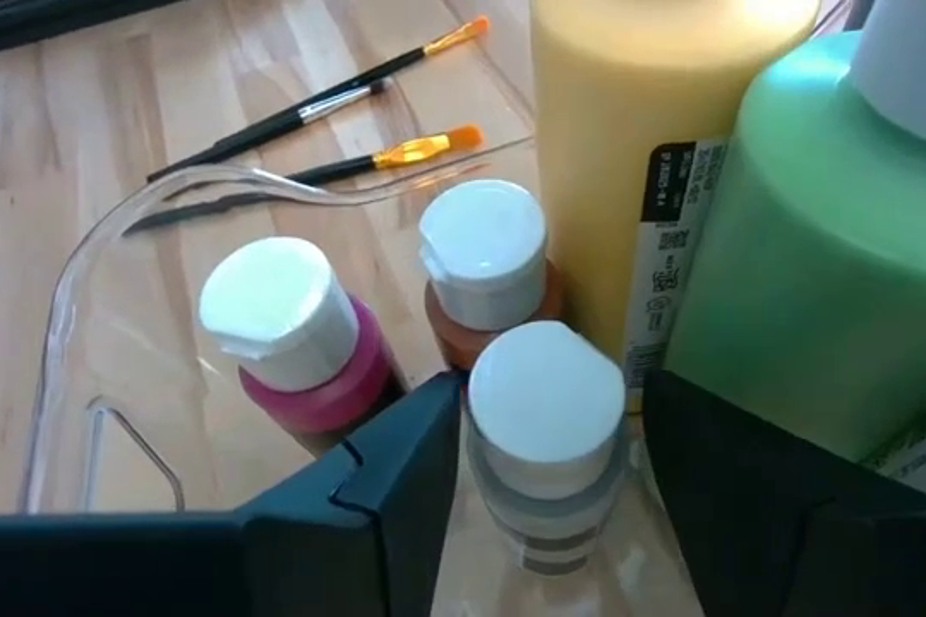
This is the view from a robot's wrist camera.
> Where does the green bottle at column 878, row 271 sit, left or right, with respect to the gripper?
right
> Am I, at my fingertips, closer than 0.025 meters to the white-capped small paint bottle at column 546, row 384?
yes
